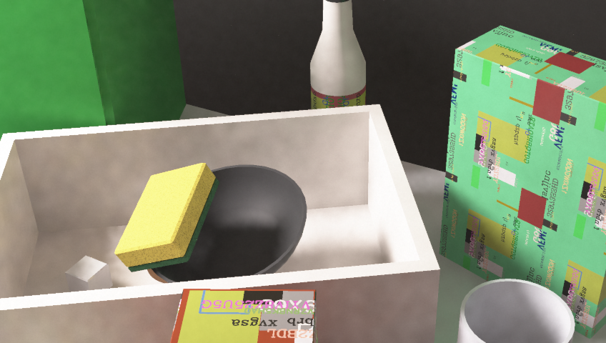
> What is the true 3D distance from the bowl at x=245, y=226 to the cube at x=88, y=275?
approx. 15.4 cm
> Where along the depth axis is the cube at x=88, y=275, counting from the camera?
approx. 78.5 cm
> From this vantage point, how far off is the bowl at x=245, y=226?
approx. 80.5 cm
> What's the camera's distance to the sponge at x=168, y=218?
approx. 71.7 cm
> Please report the distance between the lens and pixel x=286, y=198.
approx. 78.8 cm
